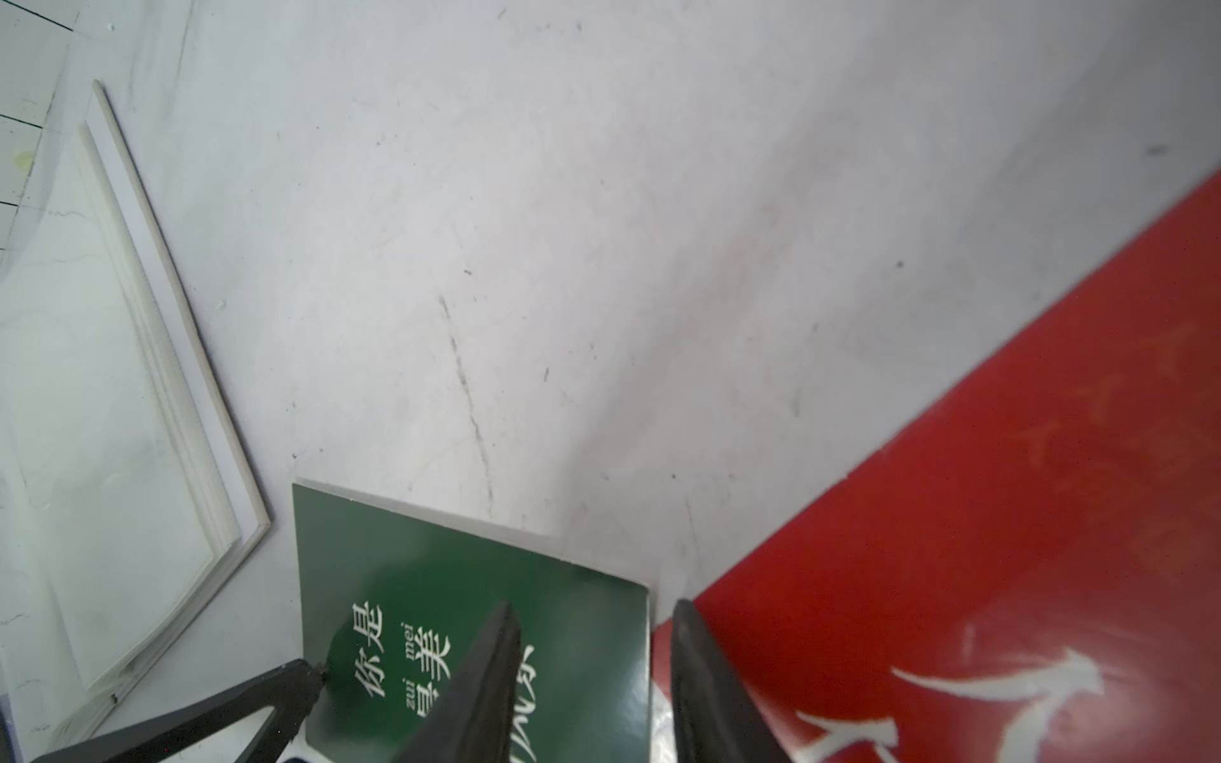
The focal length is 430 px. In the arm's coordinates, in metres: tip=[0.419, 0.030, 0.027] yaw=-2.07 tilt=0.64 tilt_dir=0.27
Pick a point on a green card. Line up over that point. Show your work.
Green card: at (404, 581)
Going straight down, the gripper lands at: (614, 602)
Error right in the picture ≈ -0.075 m
Error up in the picture ≈ -0.011 m (as if seen from straight overhead; perspective puts the point's pixel above the landing spot)
Picture right, in the arm's axes = (cos(yaw), sin(yaw)) = (cos(-2.07), sin(-2.07)) = (-0.479, -0.878)
Picture up, in the arm's axes = (-sin(yaw), cos(yaw)) = (0.878, -0.479)
Move = error right × picture right + error up × picture up = -0.075 × (-0.479, -0.878) + (-0.011) × (0.878, -0.479) = (0.026, 0.071) m
Goal = tip + move = (0.419, 0.030) + (0.026, 0.071) = (0.445, 0.101) m
Length of the move = √(0.026² + 0.071²) = 0.076 m
Lined up to begin with (within 0.02 m)? 0.076 ≥ 0.02, so no
